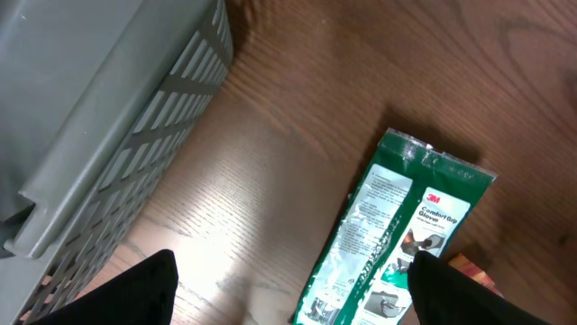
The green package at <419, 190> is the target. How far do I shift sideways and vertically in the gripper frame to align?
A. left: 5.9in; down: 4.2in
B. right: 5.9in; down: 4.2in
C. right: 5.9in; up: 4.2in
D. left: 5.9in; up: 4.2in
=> B
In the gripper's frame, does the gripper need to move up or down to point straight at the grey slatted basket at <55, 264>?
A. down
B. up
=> A
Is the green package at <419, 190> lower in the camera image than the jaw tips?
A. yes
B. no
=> B
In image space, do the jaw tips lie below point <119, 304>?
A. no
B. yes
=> A
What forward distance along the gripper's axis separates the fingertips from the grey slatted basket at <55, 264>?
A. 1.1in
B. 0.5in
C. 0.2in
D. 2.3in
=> D
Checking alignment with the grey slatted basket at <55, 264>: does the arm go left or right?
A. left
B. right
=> A
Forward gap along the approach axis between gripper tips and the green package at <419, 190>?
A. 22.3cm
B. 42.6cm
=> A
